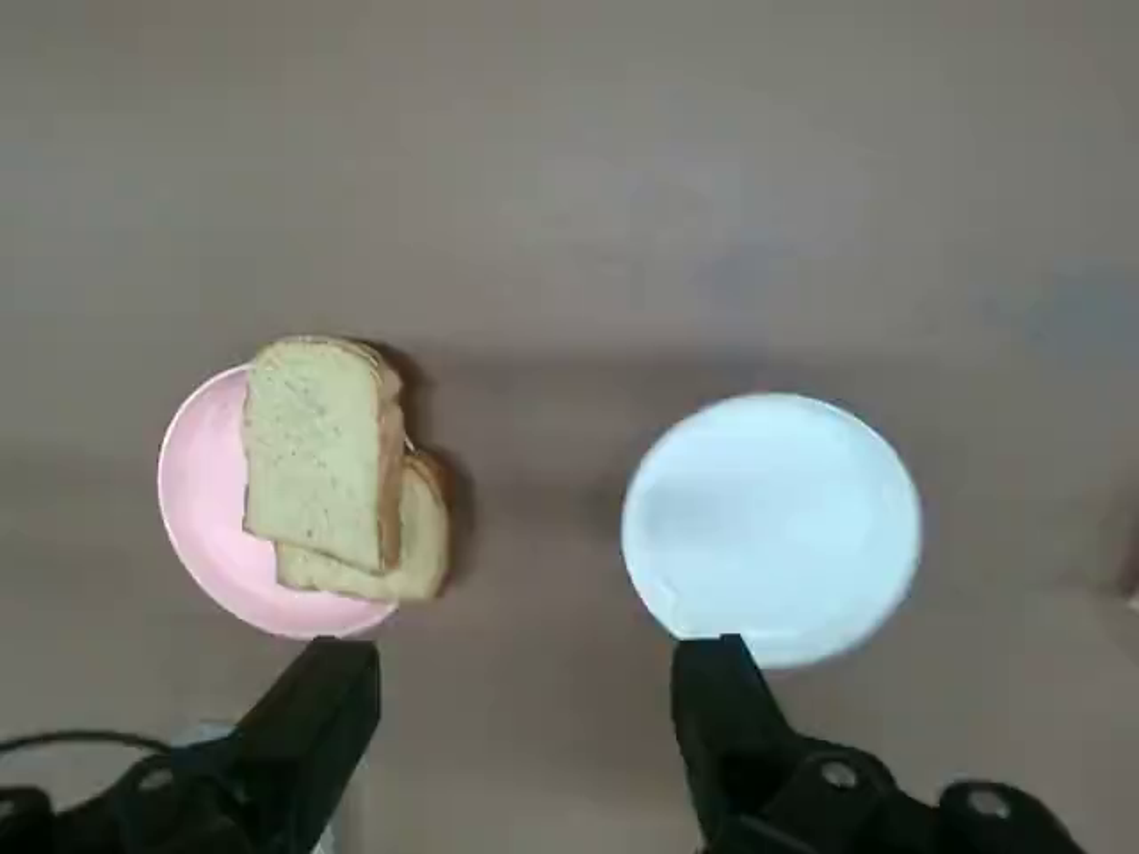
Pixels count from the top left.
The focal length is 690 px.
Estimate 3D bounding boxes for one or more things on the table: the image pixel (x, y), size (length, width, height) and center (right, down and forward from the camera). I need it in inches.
1. white plate: [785, 523]; [7.3, 6.8, 0.7]; [5.1, 2.6, 17.6] in

